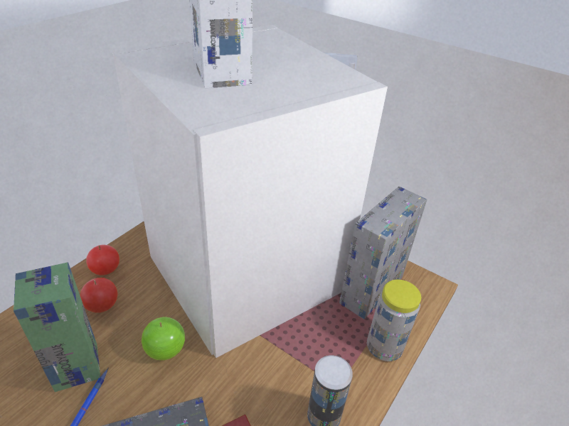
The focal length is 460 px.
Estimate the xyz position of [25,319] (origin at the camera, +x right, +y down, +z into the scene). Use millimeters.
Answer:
(-350, 145, 617)

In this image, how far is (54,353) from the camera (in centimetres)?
67.7

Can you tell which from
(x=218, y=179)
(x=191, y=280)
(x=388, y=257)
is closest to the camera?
(x=218, y=179)

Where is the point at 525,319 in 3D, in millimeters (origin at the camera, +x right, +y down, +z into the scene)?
(1074, 474, 2038)

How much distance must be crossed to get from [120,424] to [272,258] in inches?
12.89

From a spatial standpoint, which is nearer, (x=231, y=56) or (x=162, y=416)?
(x=231, y=56)

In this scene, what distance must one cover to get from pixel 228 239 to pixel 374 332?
0.320 meters

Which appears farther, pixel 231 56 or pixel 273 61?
pixel 273 61

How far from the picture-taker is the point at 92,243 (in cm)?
226.1

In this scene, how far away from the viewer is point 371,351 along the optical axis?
80.9cm

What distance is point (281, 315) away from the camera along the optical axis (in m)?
0.840

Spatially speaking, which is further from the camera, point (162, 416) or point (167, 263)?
point (167, 263)

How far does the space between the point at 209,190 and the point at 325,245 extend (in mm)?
289

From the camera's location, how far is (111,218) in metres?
2.412

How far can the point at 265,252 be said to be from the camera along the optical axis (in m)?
0.706

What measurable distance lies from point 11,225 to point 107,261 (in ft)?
5.813

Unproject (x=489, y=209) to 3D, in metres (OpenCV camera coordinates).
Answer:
(1.191, -0.023, 2.652)

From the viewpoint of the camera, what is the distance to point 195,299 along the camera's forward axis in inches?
30.19

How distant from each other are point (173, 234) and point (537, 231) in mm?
2374

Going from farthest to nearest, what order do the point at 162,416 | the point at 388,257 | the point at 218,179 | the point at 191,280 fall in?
the point at 388,257 > the point at 191,280 > the point at 162,416 > the point at 218,179

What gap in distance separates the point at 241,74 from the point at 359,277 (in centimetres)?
41.8

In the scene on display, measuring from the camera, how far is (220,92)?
1.994 feet

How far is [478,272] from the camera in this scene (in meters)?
2.249
